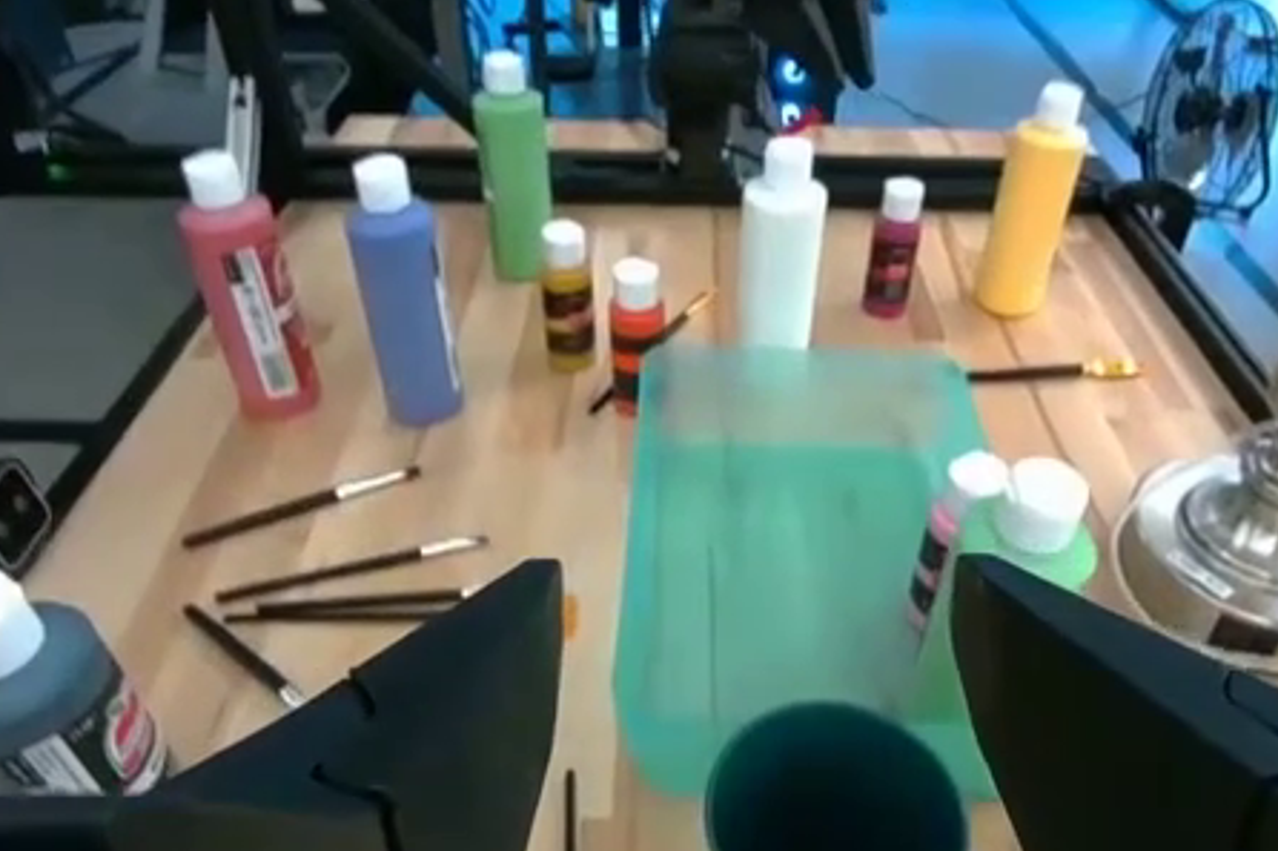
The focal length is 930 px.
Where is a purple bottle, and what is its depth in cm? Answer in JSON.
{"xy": [394, 219], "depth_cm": 49.9}
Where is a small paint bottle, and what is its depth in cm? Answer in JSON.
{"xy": [904, 193], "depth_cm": 63.7}
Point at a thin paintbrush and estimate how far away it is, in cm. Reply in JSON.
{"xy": [706, 296], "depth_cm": 71.1}
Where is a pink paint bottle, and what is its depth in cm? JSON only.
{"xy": [978, 471], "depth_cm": 41.6}
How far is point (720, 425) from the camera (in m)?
0.576
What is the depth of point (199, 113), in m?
2.914
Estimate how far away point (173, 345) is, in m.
0.644
